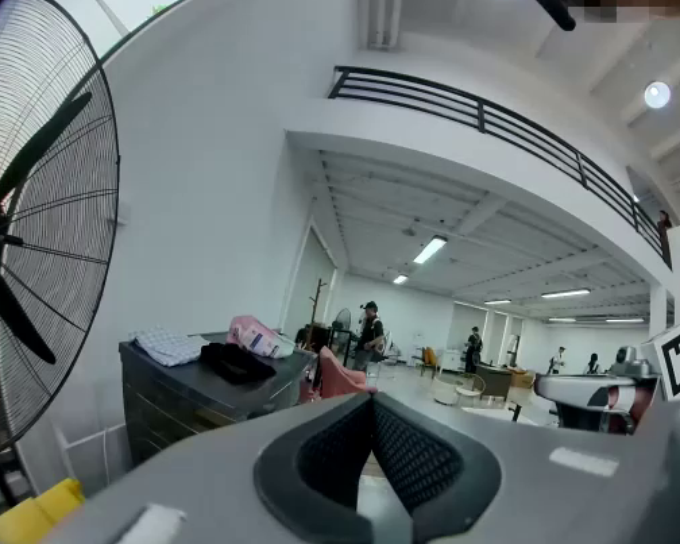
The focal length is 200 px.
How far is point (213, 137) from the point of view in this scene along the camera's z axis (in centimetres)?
88.9

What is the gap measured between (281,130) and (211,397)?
68.71 inches

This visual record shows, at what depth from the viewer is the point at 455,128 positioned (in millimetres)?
1328

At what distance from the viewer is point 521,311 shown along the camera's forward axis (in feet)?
13.20

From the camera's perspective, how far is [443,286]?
5136 mm

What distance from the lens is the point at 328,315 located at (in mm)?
4992

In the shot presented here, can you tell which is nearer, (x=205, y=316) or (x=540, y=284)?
(x=205, y=316)

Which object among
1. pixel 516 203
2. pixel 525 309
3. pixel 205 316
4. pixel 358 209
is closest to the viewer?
pixel 205 316

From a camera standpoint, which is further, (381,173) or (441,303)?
(441,303)

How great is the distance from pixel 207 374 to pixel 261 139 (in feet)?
4.65

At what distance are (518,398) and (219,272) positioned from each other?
6.00 m

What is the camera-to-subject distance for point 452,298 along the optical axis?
4640 mm

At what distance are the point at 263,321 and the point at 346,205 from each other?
197.5cm

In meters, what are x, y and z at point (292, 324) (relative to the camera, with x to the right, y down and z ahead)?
(-0.797, 0.848, 3.252)

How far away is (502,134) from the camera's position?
127.1 centimetres

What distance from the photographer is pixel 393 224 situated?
309.6cm

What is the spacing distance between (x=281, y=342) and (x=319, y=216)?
2.51 meters

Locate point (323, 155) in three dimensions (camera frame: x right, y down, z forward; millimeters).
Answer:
(-199, -1231, 2059)

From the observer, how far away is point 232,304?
140.7 cm

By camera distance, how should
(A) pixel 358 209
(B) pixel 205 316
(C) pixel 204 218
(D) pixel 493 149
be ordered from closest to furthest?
(C) pixel 204 218
(B) pixel 205 316
(D) pixel 493 149
(A) pixel 358 209

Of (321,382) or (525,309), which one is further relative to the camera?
(525,309)

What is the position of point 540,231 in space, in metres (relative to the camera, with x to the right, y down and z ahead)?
(2.472, -0.600, 1.842)

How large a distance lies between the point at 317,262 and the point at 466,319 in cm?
384.7
